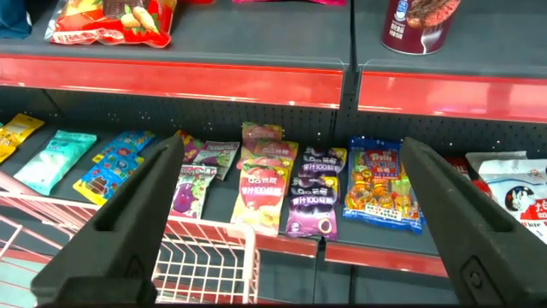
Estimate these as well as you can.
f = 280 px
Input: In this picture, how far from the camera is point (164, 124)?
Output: 31.8 in
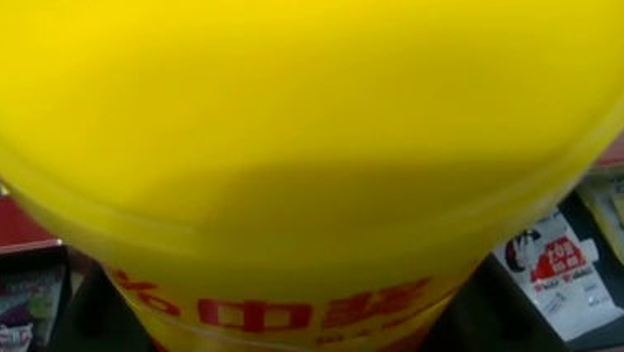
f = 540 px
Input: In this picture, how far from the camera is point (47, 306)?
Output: 27.4 in
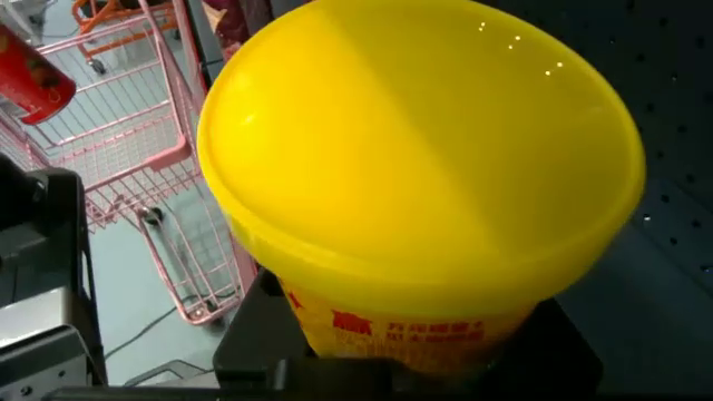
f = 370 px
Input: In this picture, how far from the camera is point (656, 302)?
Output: 10.3 in
